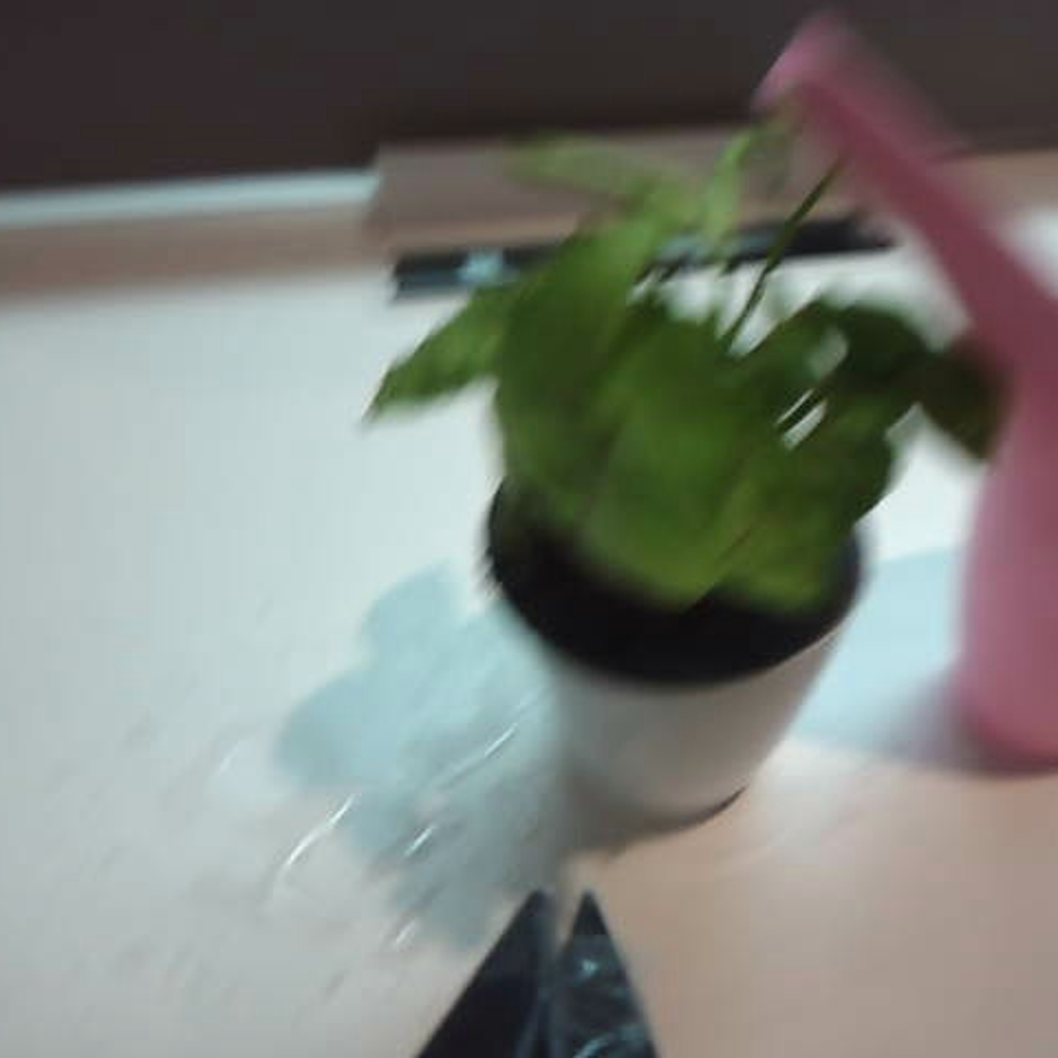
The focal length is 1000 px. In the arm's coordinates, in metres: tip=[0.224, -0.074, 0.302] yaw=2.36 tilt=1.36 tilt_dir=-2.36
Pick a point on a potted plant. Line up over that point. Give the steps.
Potted plant: pixel (677, 686)
Where the gripper would land: below the image
Gap right in the image ≈ 0.020 m
Gap up in the image ≈ 0.162 m
Image right, in the arm's axes = (cos(yaw), sin(yaw)) = (cos(2.36), sin(2.36)) = (-0.710, 0.704)
Image up, in the arm's axes = (-sin(yaw), cos(yaw)) = (-0.704, -0.710)
Move = gap right × image right + gap up × image up = 0.020 × (-0.710, 0.704) + 0.162 × (-0.704, -0.710) = (-0.128, -0.101) m
Target = tip + move = (0.224, -0.074) + (-0.128, -0.101) = (0.096, -0.175) m
Distance to move = √((-0.128)² + (-0.101)²) = 0.163 m
Lined up to begin with (within 0.02 m)? 0.163 ≥ 0.02, so no
